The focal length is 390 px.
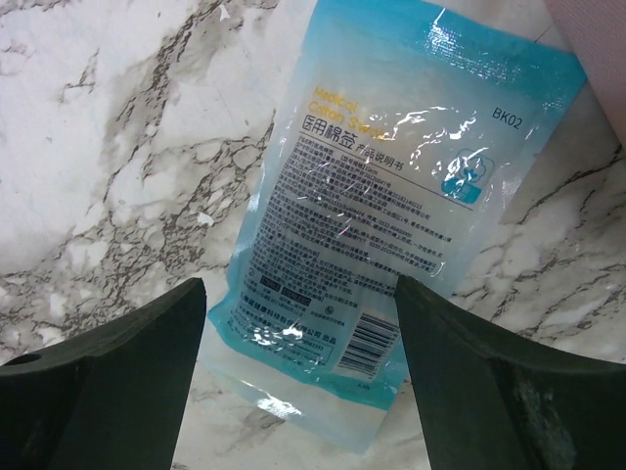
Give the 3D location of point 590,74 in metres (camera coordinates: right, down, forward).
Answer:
(0.088, -0.052, 0.122)

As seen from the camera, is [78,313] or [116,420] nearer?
[116,420]

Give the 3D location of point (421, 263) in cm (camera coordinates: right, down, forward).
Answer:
(4.2, 1.1, 15.3)

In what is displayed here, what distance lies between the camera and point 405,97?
0.467 ft

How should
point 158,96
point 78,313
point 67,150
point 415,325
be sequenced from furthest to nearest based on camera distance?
point 78,313, point 67,150, point 158,96, point 415,325

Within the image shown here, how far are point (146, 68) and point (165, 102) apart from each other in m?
0.02

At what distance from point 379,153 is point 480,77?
1.71 inches

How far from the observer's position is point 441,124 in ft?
0.46

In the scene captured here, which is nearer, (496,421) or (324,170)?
(496,421)

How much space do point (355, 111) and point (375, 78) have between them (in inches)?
0.53

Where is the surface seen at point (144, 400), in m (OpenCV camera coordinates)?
(-0.043, 0.041, 0.096)

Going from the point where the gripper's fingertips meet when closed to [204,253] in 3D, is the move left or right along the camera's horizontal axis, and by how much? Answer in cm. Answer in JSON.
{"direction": "left", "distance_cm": 4.6}

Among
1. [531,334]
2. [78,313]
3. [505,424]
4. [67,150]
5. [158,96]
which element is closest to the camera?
[505,424]

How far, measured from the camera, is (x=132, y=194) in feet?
0.61

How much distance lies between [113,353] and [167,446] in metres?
0.04

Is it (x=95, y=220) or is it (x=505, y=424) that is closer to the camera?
(x=505, y=424)

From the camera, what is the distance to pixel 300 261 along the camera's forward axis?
6.06 inches

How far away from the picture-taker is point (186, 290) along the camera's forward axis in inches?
5.17

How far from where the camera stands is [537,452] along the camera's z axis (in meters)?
0.06

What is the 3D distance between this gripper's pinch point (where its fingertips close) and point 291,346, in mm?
28

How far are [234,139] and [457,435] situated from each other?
0.14m

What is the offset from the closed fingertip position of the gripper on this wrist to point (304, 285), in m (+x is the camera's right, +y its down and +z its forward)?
(0.002, 0.000, 0.005)

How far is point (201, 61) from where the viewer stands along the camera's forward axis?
0.529 feet

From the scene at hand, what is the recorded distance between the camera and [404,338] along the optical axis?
13.8 centimetres

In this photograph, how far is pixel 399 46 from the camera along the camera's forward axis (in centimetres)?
13.8

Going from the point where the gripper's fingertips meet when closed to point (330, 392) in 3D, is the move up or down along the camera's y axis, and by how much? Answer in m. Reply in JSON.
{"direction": "down", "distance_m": 0.053}

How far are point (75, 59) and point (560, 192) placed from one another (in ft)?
0.70
